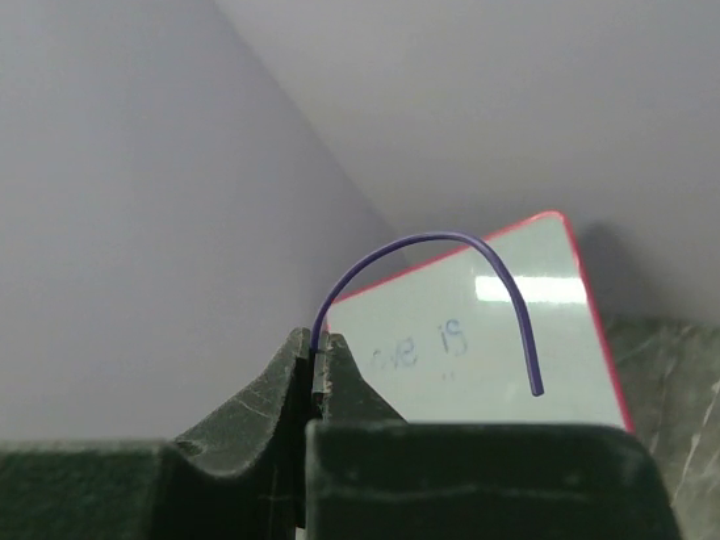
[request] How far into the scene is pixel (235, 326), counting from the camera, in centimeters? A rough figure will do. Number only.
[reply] 87
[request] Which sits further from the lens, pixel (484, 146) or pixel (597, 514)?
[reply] pixel (484, 146)
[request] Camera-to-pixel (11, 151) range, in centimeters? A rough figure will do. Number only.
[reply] 68
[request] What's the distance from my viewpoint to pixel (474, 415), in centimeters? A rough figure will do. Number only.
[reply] 73
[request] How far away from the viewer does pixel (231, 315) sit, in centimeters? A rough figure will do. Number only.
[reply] 86
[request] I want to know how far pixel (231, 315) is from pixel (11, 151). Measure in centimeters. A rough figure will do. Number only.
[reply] 36
